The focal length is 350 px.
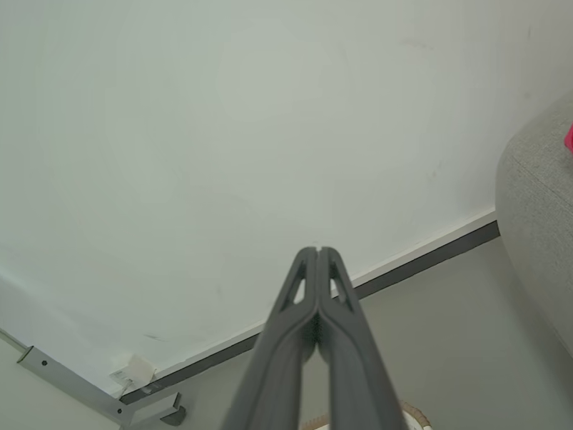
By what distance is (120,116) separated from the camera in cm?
67.3

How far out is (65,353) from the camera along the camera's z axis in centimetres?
104.5

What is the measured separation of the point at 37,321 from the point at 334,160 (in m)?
0.922

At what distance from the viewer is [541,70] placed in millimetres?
543

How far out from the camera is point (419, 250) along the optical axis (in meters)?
0.729

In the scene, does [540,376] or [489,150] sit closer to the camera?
[540,376]

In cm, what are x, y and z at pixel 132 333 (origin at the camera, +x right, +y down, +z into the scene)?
(-41.7, 32.3, 97.2)

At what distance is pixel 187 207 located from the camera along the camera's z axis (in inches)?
29.65

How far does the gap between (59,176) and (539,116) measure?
32.83 inches

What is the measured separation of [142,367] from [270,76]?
0.869 meters

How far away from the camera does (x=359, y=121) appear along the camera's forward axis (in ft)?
2.045

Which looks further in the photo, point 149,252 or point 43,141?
point 149,252

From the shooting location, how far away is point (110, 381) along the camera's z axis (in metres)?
1.084

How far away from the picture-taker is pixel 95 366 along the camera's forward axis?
1064 mm

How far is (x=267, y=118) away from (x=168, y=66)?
181mm

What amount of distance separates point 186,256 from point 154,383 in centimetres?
49.1

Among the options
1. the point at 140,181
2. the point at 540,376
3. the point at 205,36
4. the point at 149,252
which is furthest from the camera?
the point at 149,252

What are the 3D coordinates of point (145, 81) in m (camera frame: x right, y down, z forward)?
(-0.241, -0.228, 0.636)

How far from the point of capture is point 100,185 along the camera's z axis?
2.463 ft

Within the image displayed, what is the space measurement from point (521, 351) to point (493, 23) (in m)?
0.515

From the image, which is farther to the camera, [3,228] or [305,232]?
[3,228]

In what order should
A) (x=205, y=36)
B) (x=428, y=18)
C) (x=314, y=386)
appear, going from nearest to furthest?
(x=428, y=18) < (x=205, y=36) < (x=314, y=386)

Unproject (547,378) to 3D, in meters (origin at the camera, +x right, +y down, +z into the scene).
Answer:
(0.375, 0.235, 0.449)
